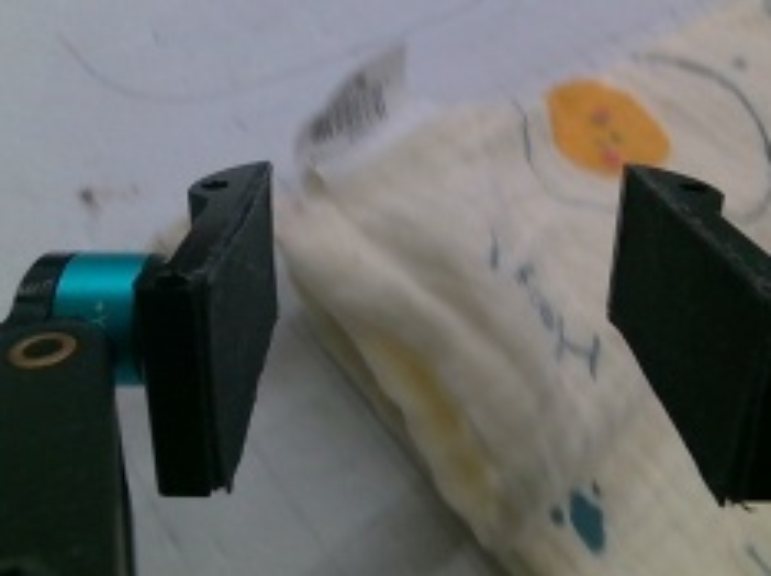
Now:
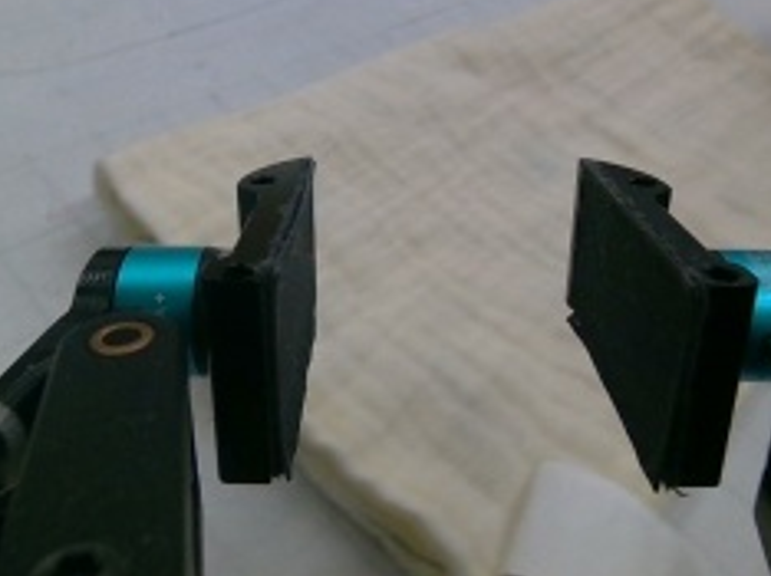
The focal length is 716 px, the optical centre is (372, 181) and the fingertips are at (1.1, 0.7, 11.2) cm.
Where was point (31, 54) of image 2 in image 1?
[203, 75]
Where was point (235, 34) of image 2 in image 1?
[422, 51]
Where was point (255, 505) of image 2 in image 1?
out of view
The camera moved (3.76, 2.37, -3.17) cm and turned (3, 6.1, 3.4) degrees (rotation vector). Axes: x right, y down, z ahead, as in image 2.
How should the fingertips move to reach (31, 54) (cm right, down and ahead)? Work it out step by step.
In image 1: (203, 75)
Lens distortion: small
Without the rotation = (203, 75) rotated by (-3, -6.1, -3.4) degrees = (116, 123)
Parallax in x = 116 - 31 = 85 px
Pixels from centre = 116 - 372 = -256 px
Depth = (focal length × move right - pixels from centre × move ahead) / parallax = (716 × 3.76 - (-256) × (-3.17)) / 85 = (2692.16 - 811.52) / 85 = 1880.64 / 85 = 22.1 cm
Right of the camera = (x - centre x) × depth / focal length = (31 - 372) × 22.1 / 716 = -10.5 cm
Down from the camera = (y - centre y) × depth / focal length = (54 - 181) × 22.1 / 716 = -3.9 cm
From the fingertips = (right, down, depth) - fingertips = (-10.5, -3.9, 22.1) - (1.1, 0.7, 11.2) = (-11.6, -4.6, 10.9) cm
Is that point where the fingertips would close? no
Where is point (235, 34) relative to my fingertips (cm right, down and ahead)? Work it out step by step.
In image 1: (422, 51)
Lens distortion: small
Without the rotation = (422, 51) rotated by (-3, -6.1, -3.4) degrees = (339, 89)
Parallax in x = 339 - 235 = 104 px
Pixels from centre = 339 - 372 = -33 px
Depth = (focal length × move right - pixels from centre × move ahead) / parallax = (716 × 3.76 - (-33) × (-3.17)) / 104 = (2692.16 - 104.61) / 104 = 2587.55 / 104 = 24.9 cm
Right of the camera = (x - centre x) × depth / focal length = (235 - 372) × 24.9 / 716 = -4.8 cm
Down from the camera = (y - centre y) × depth / focal length = (34 - 181) × 24.9 / 716 = -5.1 cm
From the fingertips = (right, down, depth) - fingertips = (-4.8, -5.1, 24.9) - (1.1, 0.7, 11.2) = (-5.9, -5.8, 13.7) cm
Is that point where the fingertips would close? no
